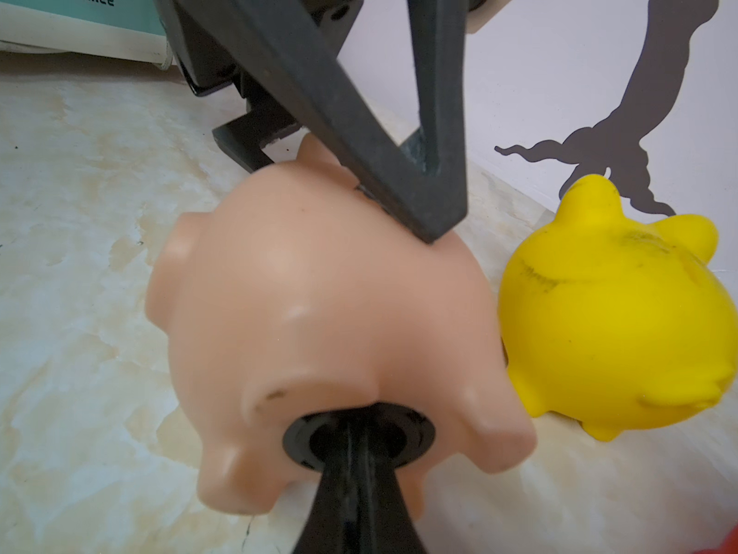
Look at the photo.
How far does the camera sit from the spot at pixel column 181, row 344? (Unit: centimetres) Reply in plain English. I'd estimate 8.4 cm.
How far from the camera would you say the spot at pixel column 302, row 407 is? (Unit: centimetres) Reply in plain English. I'd say 7.4 cm.
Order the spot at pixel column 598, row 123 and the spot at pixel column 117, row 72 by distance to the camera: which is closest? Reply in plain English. The spot at pixel column 117, row 72, it seems.
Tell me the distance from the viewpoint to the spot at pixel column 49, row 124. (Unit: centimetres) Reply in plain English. Estimated at 24.2 cm.
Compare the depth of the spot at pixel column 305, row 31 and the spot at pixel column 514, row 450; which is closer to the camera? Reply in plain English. The closer one is the spot at pixel column 305, row 31.
